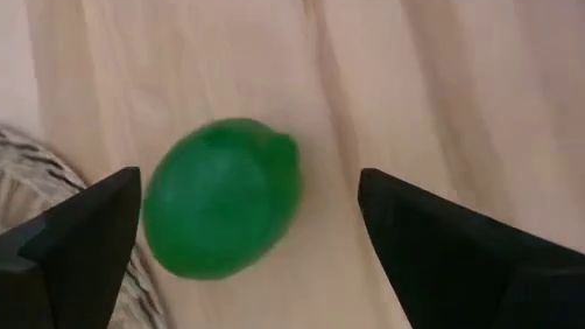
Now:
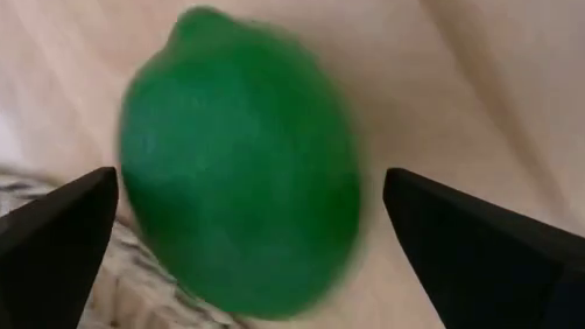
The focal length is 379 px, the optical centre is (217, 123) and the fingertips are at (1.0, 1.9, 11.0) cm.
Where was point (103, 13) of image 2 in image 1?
[149, 58]
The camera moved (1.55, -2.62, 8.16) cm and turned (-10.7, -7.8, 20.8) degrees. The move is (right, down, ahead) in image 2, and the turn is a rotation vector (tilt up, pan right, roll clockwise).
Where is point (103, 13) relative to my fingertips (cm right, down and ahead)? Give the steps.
Match in image 1: (149, 58)
Lens distortion: small
Without the rotation = (149, 58) rotated by (10.7, 7.8, -20.8) degrees = (167, 6)
Disparity in x = 167 − 103 = 64 px
Pixels from centre = 167 − 217 = -50 px
Depth = (focal length × move right − pixels from centre × move ahead) / disparity = (379 × 1.55 − (-50) × 8.16) / 64 = (587.45 − (-408)) / 64 = 995.45 / 64 = 15.6 cm
Right of the camera = (x − centre x) × depth / focal length = (103 − 217) × 15.6 / 379 = -4.7 cm
Down from the camera = (y − centre y) × depth / focal length = (13 − 123) × 15.6 / 379 = -4.5 cm
Offset = (right, down, depth) − fingertips = (-4.7, -4.5, 15.6) − (1.0, 1.9, 11.0) = (-5.7, -6.4, 4.6) cm
Between the fingers? no
